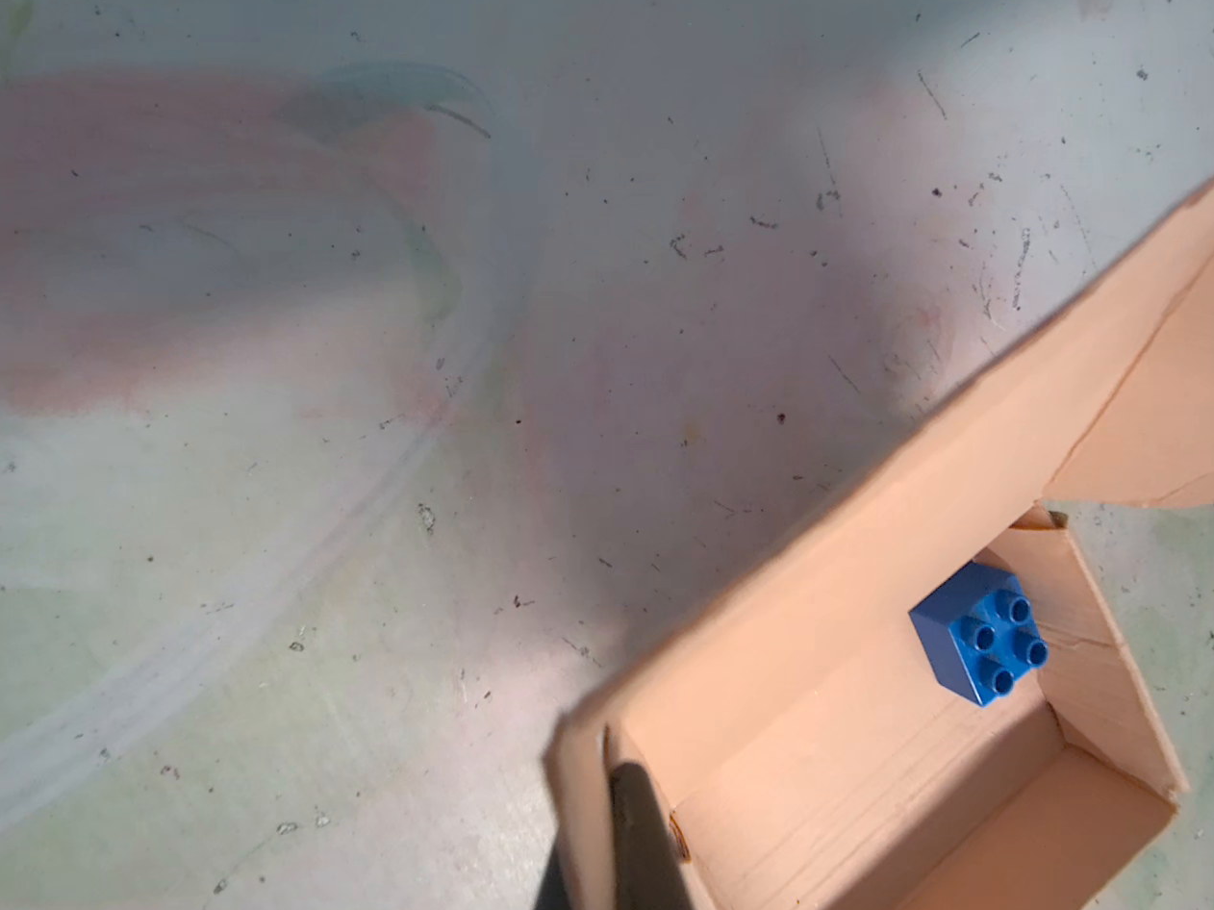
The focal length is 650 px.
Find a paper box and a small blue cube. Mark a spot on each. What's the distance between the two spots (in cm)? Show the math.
Paper box: pixel (825, 804), depth ~ 22.6 cm
Small blue cube: pixel (973, 619), depth ~ 21.7 cm
Offset across the image ~ 7.8 cm
Depth offset = 22.6 - 21.7 = 0.9 cm
Total distance = sqrt(offset across the image**2 + depth offset**2) = sqrt(7.8**2 + 0.9**2) = 7.9 cm
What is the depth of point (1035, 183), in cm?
24.3
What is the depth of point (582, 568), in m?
0.203
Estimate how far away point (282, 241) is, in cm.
17.4
